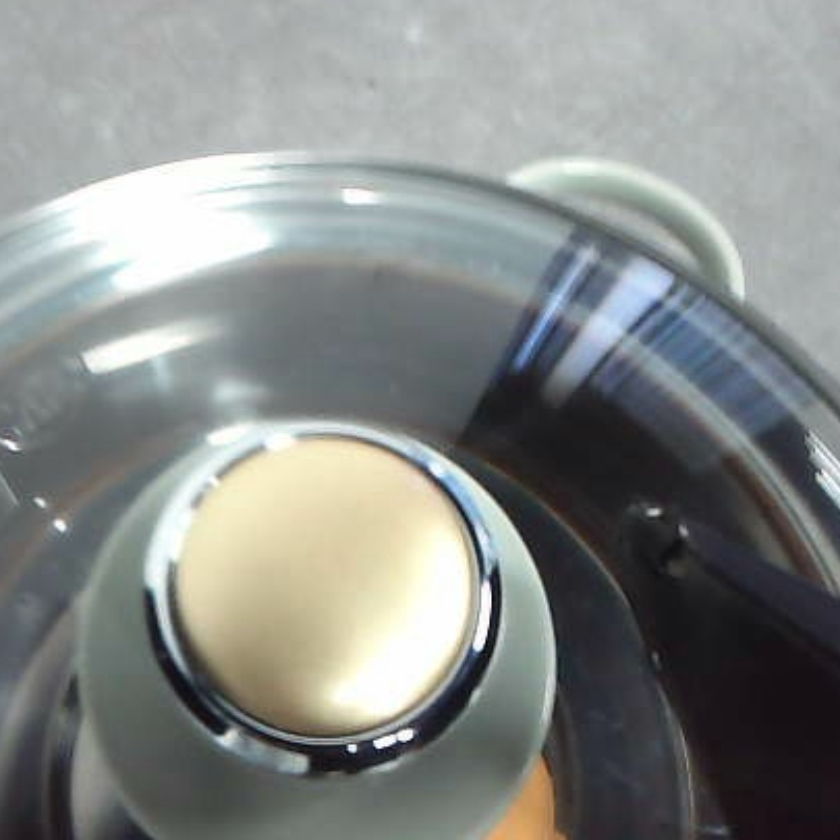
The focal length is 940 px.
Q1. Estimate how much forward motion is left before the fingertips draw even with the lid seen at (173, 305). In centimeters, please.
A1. 10.1 cm

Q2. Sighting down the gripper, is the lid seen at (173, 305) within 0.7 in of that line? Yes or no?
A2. no

